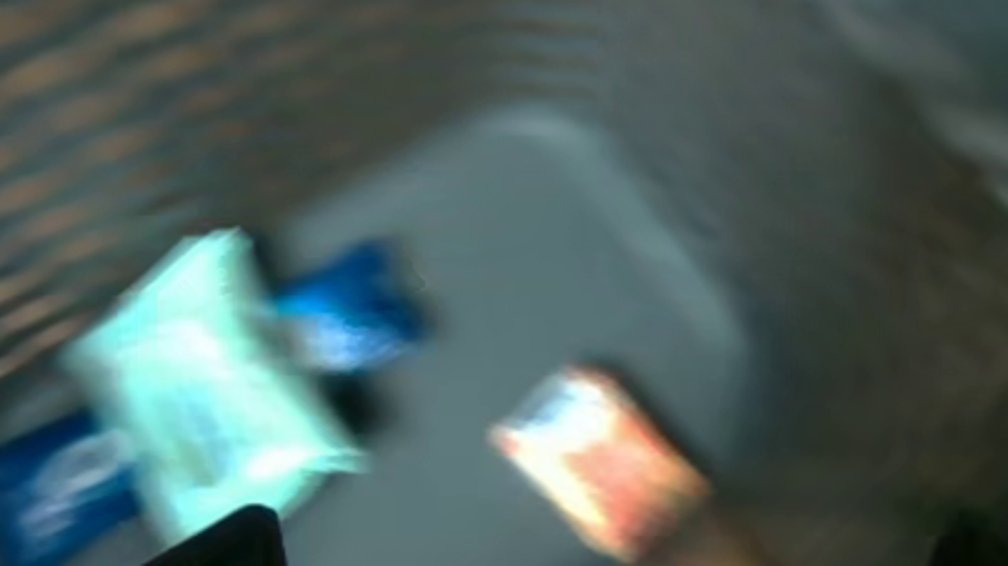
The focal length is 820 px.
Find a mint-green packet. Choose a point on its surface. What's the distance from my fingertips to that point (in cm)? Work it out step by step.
Where the fingertips would meet: at (595, 556), depth ≈ 9.5 cm
Mint-green packet: at (193, 381), depth ≈ 34.7 cm
Ahead = object depth − fingertip depth = 34.7 − 9.5 = 25.2 cm
Right of the fingertips ≈ -17.5 cm
Down from the fingertips ≈ 1.5 cm
Distance = √(ahead² + right² + down²) = √(25.2² + (-17.5)² + 1.5²) = 30.7 cm
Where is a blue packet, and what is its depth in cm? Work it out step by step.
Pixel: (351, 314)
Edges: (292, 344), (404, 288)
Span in pixels = √((404 − 292)² + (344 − 288)²) = 125 px
Real span ≈ 5.7 cm
Depth = focal length × real span / span in pixels = 820 × 5.7 / 125 = 37.4 cm
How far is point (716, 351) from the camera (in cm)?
41.0
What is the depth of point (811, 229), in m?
0.323
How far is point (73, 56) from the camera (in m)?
0.250
